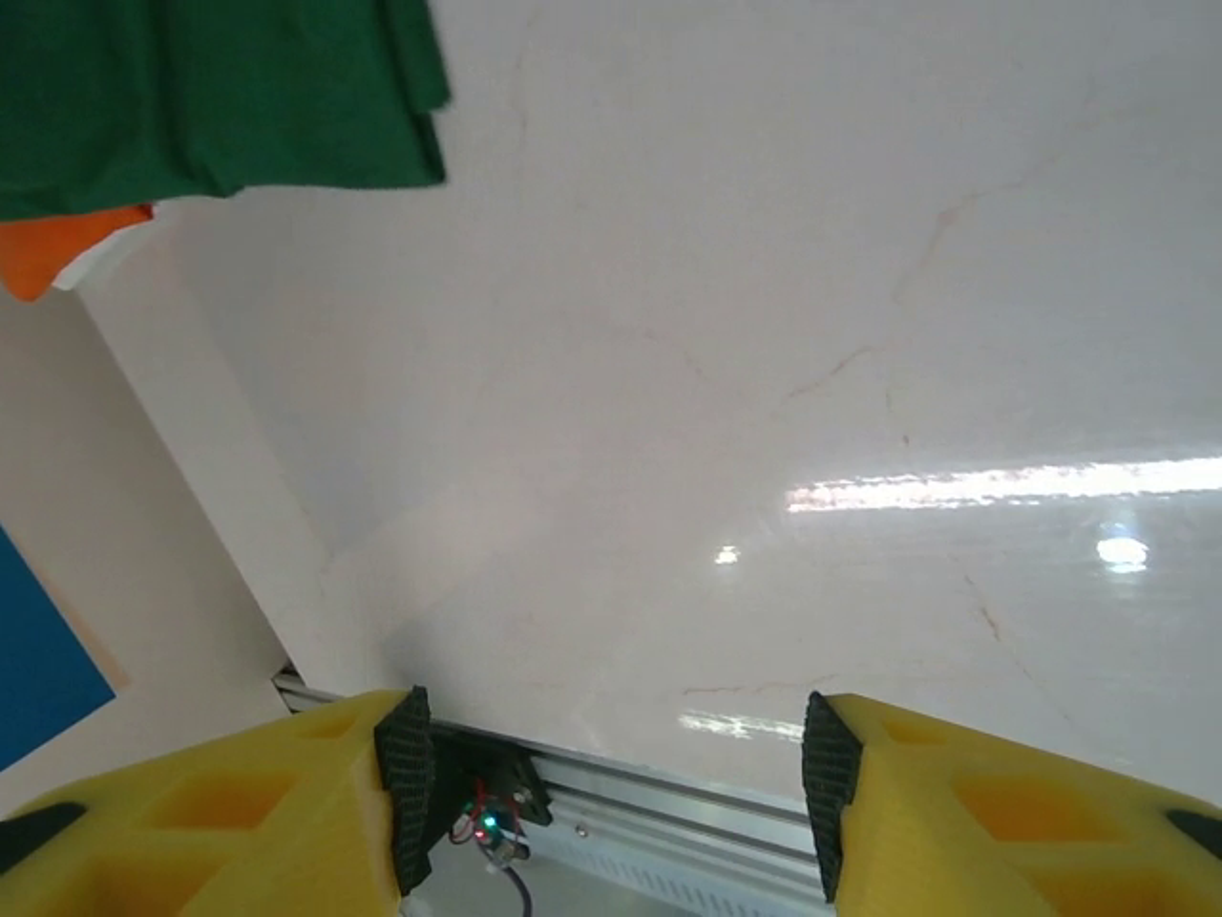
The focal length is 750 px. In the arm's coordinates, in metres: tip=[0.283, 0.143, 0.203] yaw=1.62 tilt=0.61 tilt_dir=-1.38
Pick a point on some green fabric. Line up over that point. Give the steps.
Green fabric: pixel (134, 100)
Going straight down, the gripper lands at: (977, 302)
Offset right in the image ~ -0.343 m
Offset up in the image ~ 0.043 m
Image right, in the arm's axes = (cos(yaw), sin(yaw)) = (cos(1.62), sin(1.62)) = (-0.049, 0.999)
Image up, in the arm's axes = (-sin(yaw), cos(yaw)) = (-0.999, -0.049)
Move = offset right * image right + offset up * image up = -0.343 * (-0.049, 0.999) + 0.043 * (-0.999, -0.049) = (-0.026, -0.345) m
Target = tip + move = (0.283, 0.143) + (-0.026, -0.345) = (0.257, -0.202) m
Distance to move = sqrt((-0.026)**2 + (-0.345)**2) = 0.346 m
Lined up to begin with (within 0.02 m)? 0.346 >= 0.02, so no
